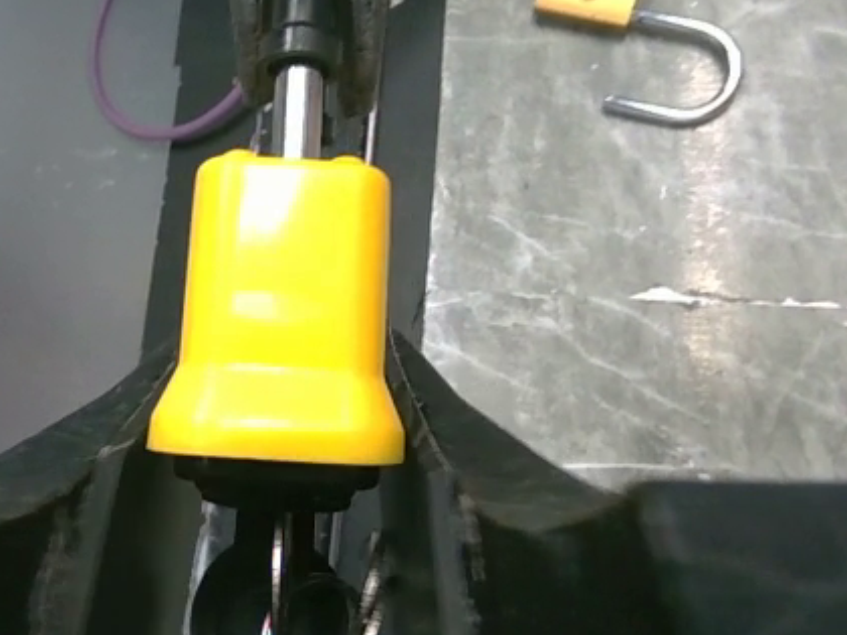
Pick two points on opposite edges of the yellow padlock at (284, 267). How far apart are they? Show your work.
True size ~ 3.4 cm
Endpoints: (274, 459), (291, 159)
Apparent size = sqrt((291 - 274)**2 + (459 - 159)**2) = 300 px
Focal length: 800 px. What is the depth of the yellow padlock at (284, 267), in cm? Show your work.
Depth = focal length * true size / apparent size = 800 * 3.4 / 300 = 9.1 cm
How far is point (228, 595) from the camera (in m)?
0.103
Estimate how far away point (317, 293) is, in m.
0.089
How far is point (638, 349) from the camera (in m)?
0.378
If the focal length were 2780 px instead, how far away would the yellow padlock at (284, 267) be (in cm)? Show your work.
Depth = focal length * true size / apparent size = 2780 * 3.4 / 300 = 31.5 cm
